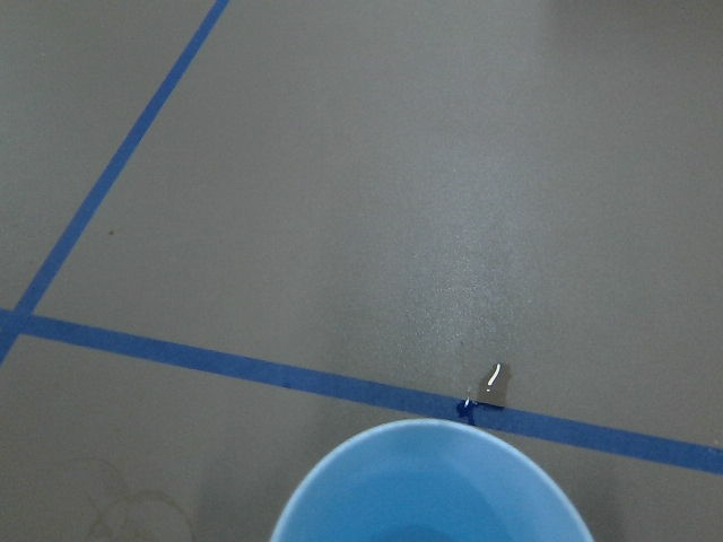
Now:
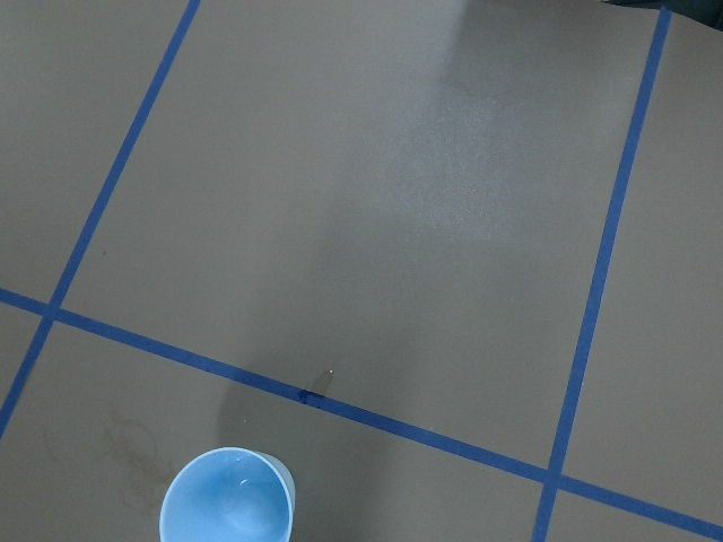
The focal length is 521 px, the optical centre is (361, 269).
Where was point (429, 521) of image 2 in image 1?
out of view
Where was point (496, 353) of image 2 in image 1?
out of view
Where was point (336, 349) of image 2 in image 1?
[504, 329]
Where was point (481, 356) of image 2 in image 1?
out of view
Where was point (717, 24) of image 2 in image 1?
out of view
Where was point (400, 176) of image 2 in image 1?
[534, 106]
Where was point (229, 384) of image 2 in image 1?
[328, 405]
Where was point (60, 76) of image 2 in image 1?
[68, 52]
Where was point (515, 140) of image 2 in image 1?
[671, 59]
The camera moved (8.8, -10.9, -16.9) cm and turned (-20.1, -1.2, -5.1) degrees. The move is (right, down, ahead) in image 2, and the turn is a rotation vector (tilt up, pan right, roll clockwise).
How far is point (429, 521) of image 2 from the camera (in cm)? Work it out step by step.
Match in image 1: out of view, so can't triangulate
Depth by eye ≈ 36.8 cm
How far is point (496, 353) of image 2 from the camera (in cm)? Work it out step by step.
Match in image 1: out of view, so can't triangulate
Depth by eye ≈ 39.1 cm
